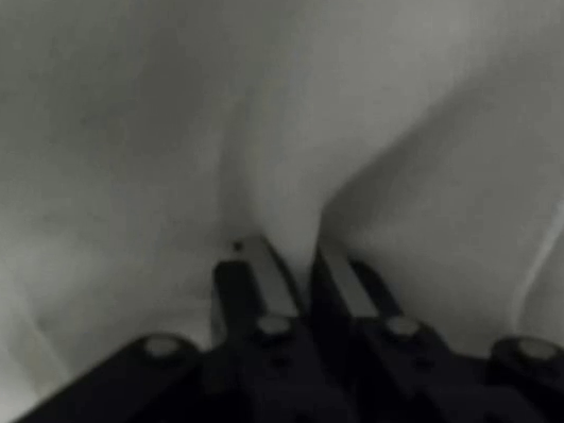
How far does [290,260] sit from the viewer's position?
0.540 ft

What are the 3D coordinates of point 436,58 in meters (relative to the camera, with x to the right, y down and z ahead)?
(0.028, -0.029, 0.155)

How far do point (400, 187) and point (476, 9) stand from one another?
36 millimetres

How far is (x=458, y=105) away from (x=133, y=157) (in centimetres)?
6.6

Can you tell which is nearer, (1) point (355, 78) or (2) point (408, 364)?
(2) point (408, 364)

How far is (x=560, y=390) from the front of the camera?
122mm

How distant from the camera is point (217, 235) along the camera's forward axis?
169 mm

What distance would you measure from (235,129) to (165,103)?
0.051 ft

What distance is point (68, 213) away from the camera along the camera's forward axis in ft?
0.546

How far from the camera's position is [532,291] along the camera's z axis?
0.556 ft

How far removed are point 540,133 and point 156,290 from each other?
3.28 inches

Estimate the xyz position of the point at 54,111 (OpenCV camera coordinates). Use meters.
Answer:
(-0.048, -0.021, 0.159)

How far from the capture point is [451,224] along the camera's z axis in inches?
6.37

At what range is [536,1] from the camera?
0.154m

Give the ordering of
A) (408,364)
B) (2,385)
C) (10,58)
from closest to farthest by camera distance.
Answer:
(408,364)
(10,58)
(2,385)

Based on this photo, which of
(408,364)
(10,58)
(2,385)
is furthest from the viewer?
(2,385)

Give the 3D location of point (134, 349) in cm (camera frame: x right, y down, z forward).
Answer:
(-2.3, 2.1, 11.9)

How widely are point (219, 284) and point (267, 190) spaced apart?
22mm

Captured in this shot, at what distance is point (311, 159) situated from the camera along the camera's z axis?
0.518 ft

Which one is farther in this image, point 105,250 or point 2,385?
point 2,385

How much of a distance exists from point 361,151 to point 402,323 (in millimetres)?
38

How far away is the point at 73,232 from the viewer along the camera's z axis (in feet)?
0.548

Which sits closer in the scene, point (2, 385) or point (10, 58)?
point (10, 58)
